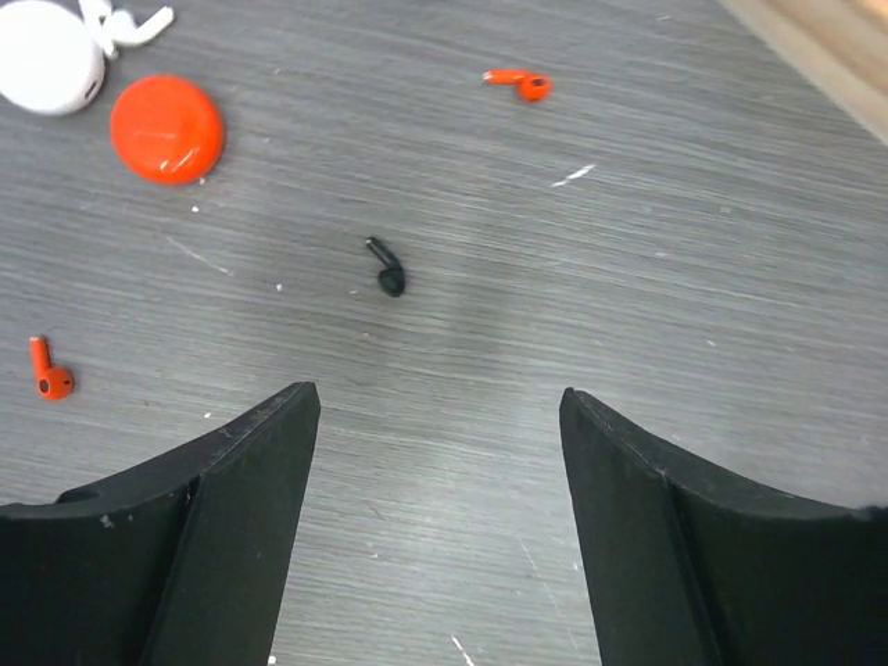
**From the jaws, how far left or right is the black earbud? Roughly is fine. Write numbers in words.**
Left: one inch.

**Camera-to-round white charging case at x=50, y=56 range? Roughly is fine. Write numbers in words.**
Nine inches.

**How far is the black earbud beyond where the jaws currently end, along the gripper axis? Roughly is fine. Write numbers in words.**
Four inches.

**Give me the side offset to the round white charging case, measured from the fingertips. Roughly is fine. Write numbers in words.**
Left: seven inches.

